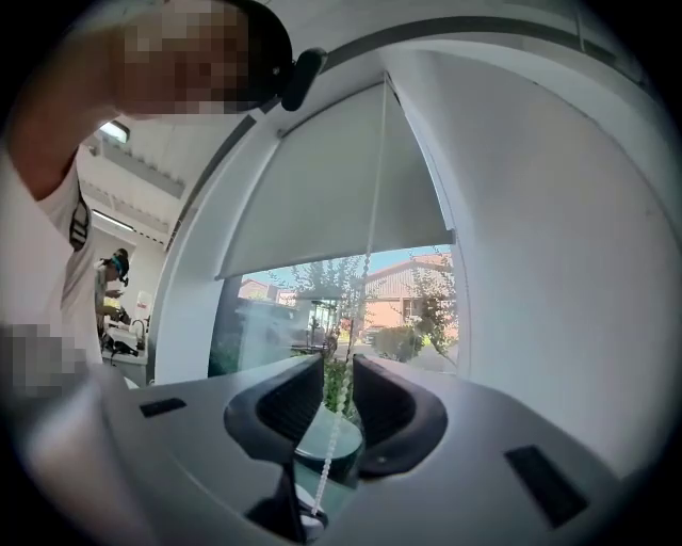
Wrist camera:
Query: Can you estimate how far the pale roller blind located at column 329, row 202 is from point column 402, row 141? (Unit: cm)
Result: 23.9 cm.
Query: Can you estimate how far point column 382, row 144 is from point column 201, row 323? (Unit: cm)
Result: 82.0 cm.
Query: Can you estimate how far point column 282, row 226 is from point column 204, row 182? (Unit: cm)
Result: 187.6 cm.
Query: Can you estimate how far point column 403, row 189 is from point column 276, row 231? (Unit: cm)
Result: 33.9 cm.
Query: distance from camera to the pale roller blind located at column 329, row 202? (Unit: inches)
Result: 14.1 in.
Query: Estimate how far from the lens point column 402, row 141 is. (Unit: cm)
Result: 31.5 cm.
